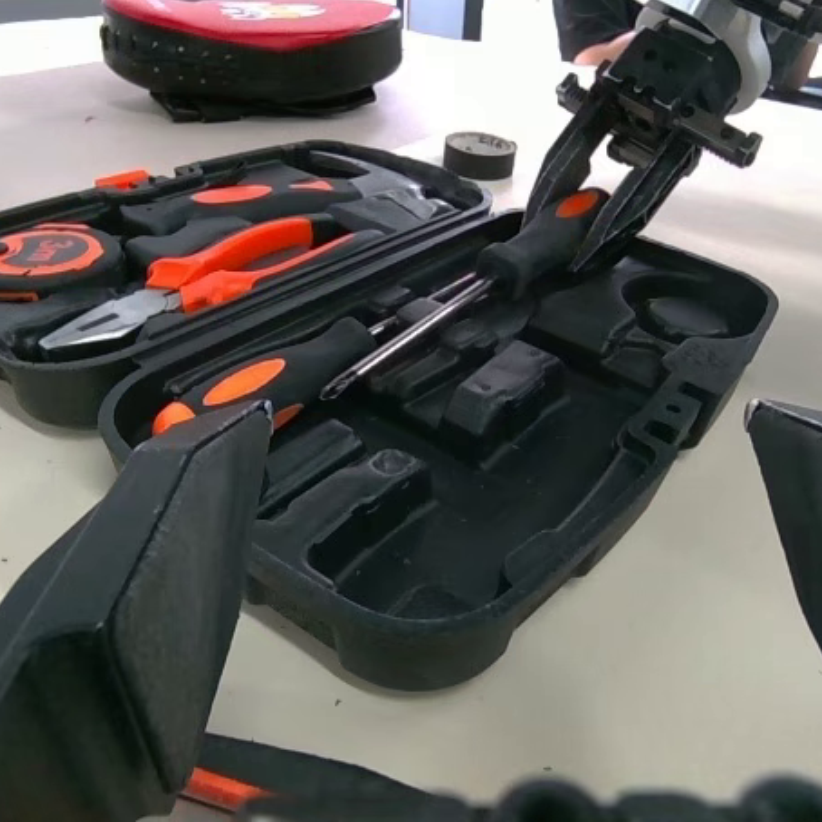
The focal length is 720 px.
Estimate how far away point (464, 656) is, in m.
0.155
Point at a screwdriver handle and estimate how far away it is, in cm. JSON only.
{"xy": [286, 377], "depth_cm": 21.9}
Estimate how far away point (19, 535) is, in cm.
19.6
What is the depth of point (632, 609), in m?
0.189
